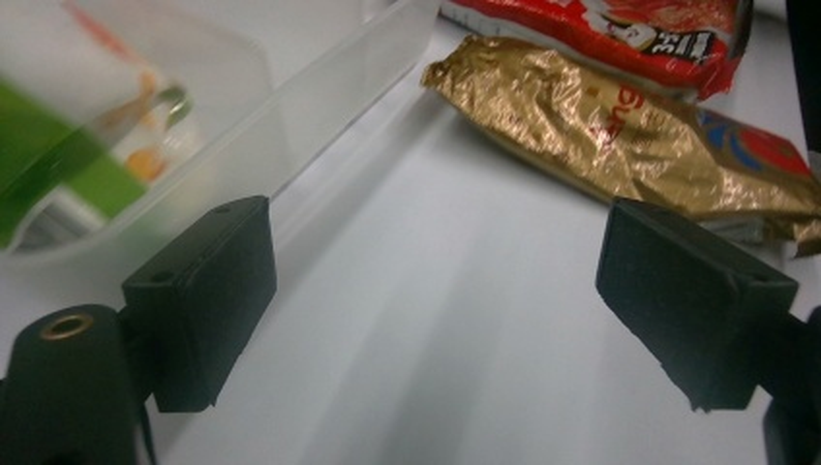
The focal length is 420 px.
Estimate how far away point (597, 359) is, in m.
0.152
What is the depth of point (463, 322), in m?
0.154
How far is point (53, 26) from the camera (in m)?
0.098
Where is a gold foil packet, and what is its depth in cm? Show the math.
Pixel: (632, 144)
Edges: (607, 200), (648, 93)
Apparent size = sqrt((648 - 607)^2 + (200 - 93)^2) = 115 px
True size ≈ 5.3 cm
Distance from the camera = focal length * true size / apparent size = 420 * 5.3 / 115 = 19.4 cm
